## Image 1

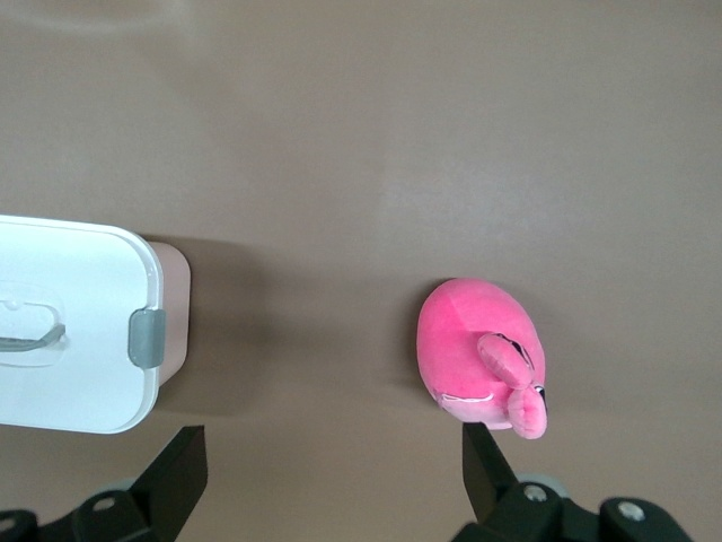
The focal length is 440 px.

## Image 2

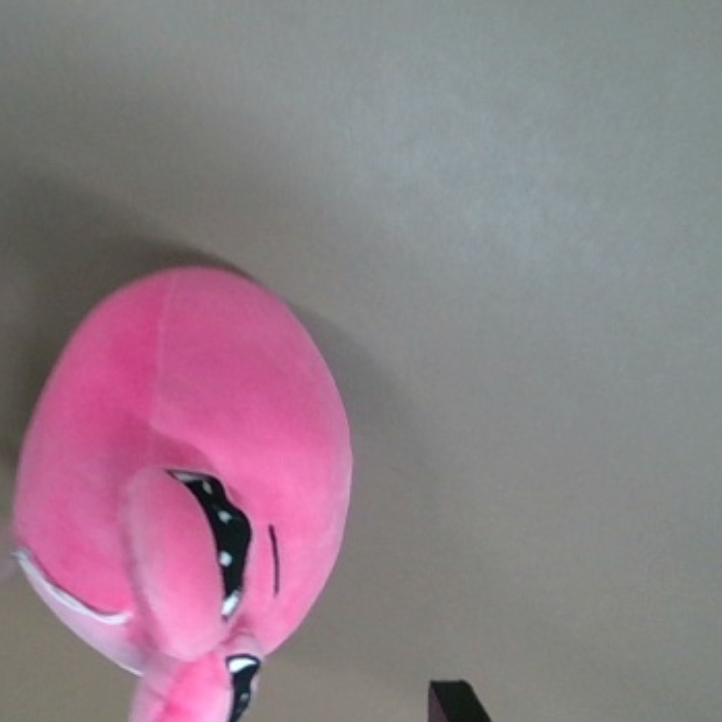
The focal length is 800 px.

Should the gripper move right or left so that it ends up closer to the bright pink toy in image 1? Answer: Right.
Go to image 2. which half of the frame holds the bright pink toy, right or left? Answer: Left.
